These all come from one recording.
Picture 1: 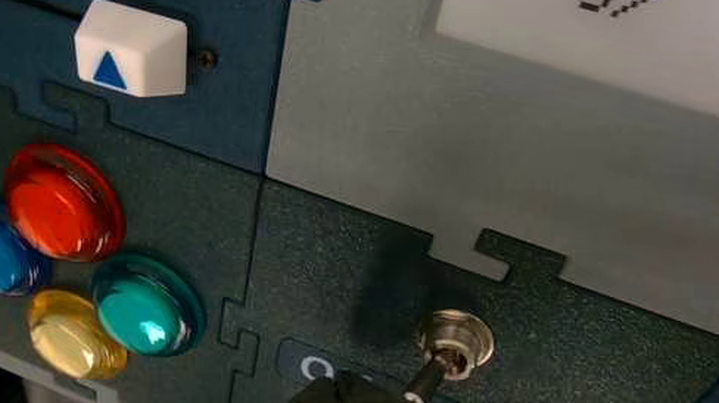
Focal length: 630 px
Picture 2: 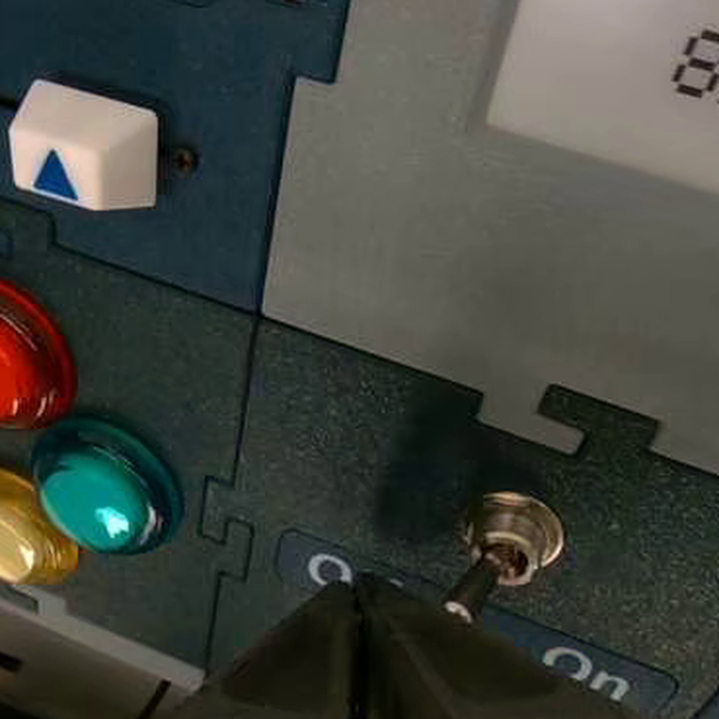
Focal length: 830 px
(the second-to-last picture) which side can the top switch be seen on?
left
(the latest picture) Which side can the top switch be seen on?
left
